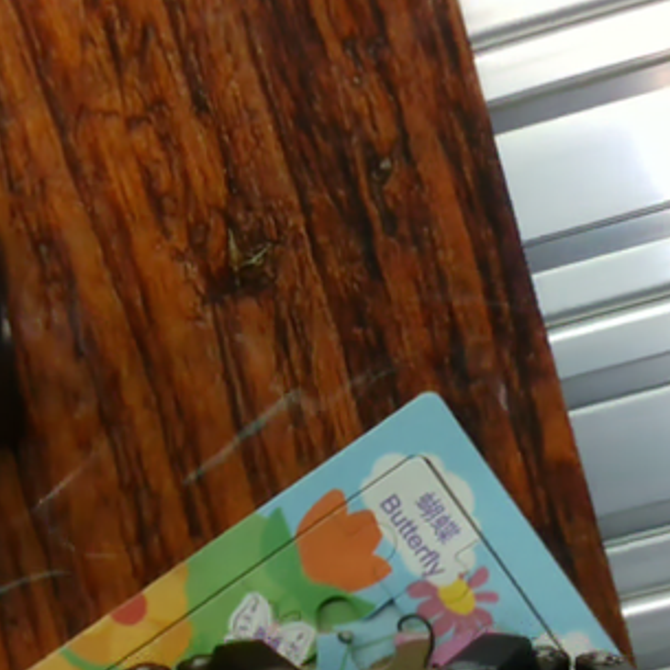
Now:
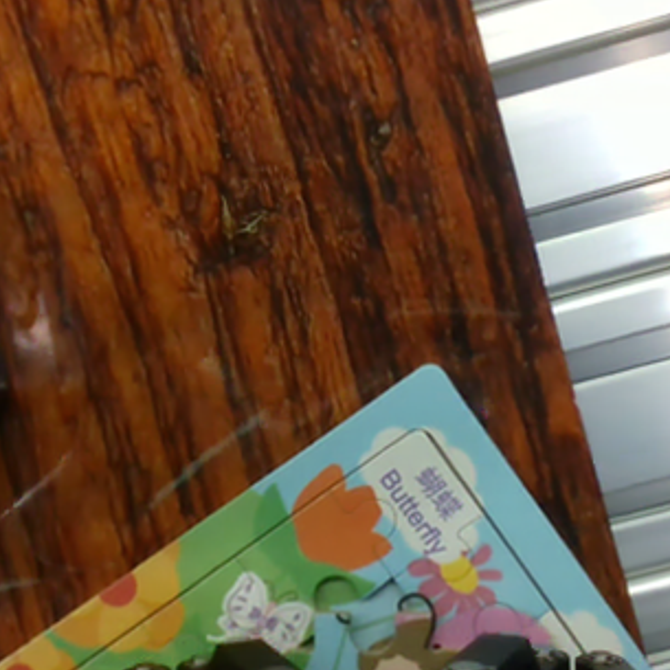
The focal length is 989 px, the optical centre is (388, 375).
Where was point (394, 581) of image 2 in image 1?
[393, 602]
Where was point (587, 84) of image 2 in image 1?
[583, 119]
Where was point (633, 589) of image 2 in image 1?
[628, 611]
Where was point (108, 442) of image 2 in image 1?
[120, 466]
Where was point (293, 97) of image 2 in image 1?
[296, 134]
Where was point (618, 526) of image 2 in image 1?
[615, 548]
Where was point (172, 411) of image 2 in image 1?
[181, 437]
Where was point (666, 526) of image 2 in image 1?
[664, 547]
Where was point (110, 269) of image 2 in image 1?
[122, 300]
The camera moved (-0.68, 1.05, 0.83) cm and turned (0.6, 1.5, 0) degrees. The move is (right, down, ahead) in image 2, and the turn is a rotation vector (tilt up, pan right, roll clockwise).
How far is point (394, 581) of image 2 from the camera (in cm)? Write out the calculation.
Same point in image 1: (393, 602)
Lens distortion: small
With the camera's turn undone = (393, 602) rotated by (-0.6, -1.5, 0) degrees = (367, 613)
Disparity in y = 613 - 581 = 32 px
Pixels from centre = 613 - 375 = 238 px
Depth = (focal length * move down - pixels from centre * move ahead) / disparity = (989 * 1.05 - 238 * 0.83) / 32 = (1038.45 - 197.54) / 32 = 840.91 / 32 = 26.3 cm
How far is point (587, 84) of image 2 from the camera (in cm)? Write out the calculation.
Same point in image 1: (583, 119)
Lens distortion: small
With the camera's turn undone = (583, 119) rotated by (-0.6, -1.5, 0) degrees = (556, 131)
Disparity in y = 131 - 84 = 47 px
Pixels from centre = 131 - 375 = -244 px
Depth = (focal length * move down - pixels from centre * move ahead) / disparity = (989 * 1.05 - (-244) * 0.83) / 47 = (1038.45 - (-202.52)) / 47 = 1240.97 / 47 = 26.4 cm
